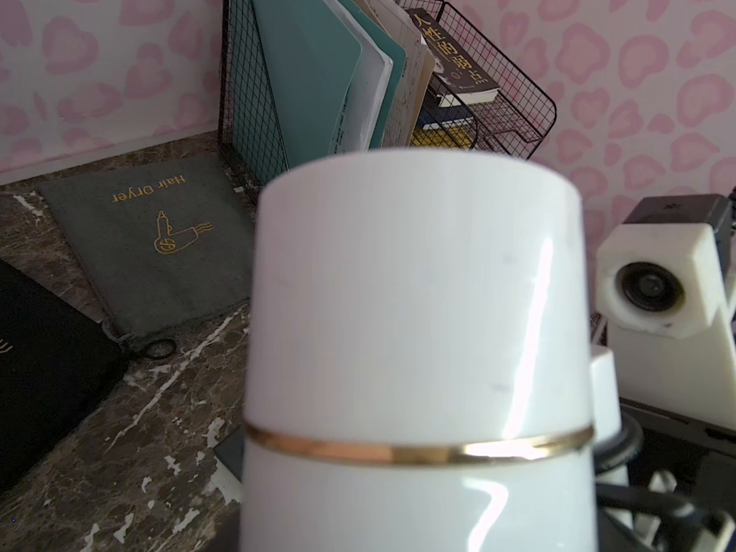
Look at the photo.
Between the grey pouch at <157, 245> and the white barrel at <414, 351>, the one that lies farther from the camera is the grey pouch.
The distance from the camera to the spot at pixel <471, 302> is 6.0 centimetres.
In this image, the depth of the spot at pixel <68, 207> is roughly 51.6 centimetres.
